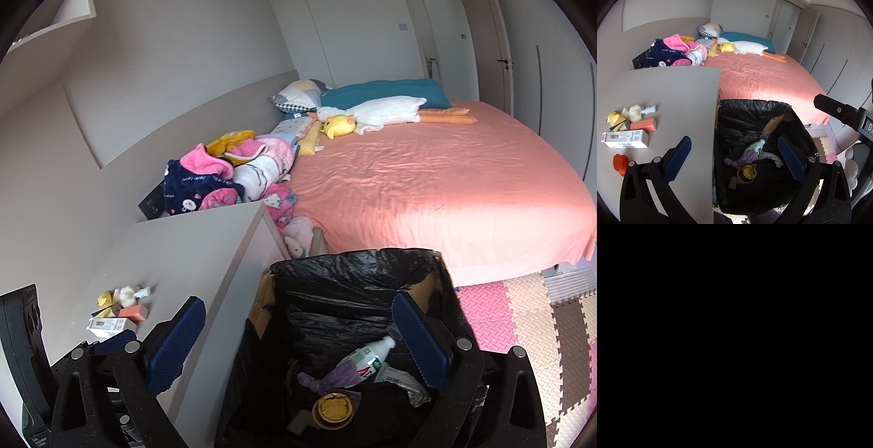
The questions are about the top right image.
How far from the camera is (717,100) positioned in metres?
0.261

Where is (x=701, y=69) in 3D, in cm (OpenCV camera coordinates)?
(-11.9, -14.1, 34.5)

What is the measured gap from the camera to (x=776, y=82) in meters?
0.969

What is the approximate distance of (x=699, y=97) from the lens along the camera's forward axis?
257 millimetres

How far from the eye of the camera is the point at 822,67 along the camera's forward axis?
5.153ft

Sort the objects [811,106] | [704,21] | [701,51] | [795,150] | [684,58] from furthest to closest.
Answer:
[704,21], [811,106], [701,51], [684,58], [795,150]

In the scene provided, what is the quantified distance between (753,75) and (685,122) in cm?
88.5

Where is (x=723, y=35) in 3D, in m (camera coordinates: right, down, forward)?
(-0.212, -1.251, 1.471)

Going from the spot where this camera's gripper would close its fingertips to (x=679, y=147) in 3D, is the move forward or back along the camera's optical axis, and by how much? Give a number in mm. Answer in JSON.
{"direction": "back", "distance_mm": 47}

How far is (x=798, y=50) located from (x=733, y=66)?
233.0 centimetres

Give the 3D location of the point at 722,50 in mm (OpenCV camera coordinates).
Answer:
(-172, -777, 1247)

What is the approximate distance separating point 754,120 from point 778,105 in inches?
4.93

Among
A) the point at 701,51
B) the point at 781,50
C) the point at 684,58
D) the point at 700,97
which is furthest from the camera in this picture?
the point at 781,50

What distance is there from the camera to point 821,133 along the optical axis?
1.243m

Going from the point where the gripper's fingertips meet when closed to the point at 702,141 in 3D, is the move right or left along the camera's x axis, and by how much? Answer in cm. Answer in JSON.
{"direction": "left", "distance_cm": 6.1}

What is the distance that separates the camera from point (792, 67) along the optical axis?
136.9 centimetres

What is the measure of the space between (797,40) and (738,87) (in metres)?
2.743

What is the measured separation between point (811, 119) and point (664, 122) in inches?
56.10

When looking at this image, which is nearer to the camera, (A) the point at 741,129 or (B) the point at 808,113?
(A) the point at 741,129

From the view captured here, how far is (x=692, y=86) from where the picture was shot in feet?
0.914

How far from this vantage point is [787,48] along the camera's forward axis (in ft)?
11.279

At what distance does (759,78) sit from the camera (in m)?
0.961

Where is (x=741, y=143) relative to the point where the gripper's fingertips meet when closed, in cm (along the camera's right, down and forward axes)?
(2.8, 12.6, 36.4)

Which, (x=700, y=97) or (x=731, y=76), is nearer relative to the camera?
(x=700, y=97)

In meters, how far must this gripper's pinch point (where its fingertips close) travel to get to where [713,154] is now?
0.076

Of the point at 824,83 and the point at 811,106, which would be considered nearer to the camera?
the point at 811,106

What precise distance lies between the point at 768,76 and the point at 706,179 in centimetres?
106.8
